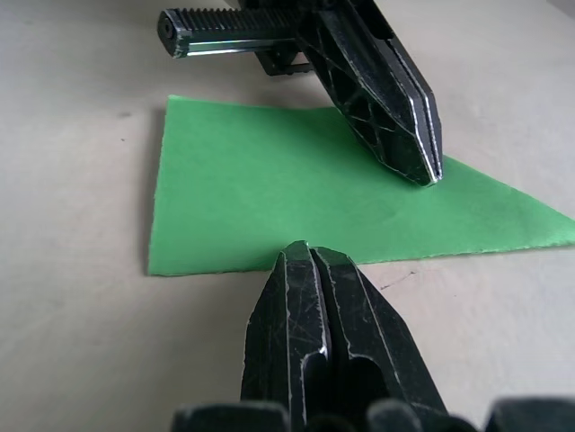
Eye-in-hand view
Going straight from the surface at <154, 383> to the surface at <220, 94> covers 107 mm.
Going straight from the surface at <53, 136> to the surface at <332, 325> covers 110 mm.
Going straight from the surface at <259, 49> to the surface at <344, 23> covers 31 mm.
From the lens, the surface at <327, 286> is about 72 mm away.
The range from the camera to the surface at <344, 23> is 118 mm.
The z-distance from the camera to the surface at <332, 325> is 64 mm.
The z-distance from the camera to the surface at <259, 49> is 127 mm.
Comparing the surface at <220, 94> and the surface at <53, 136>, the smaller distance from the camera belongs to the surface at <53, 136>.
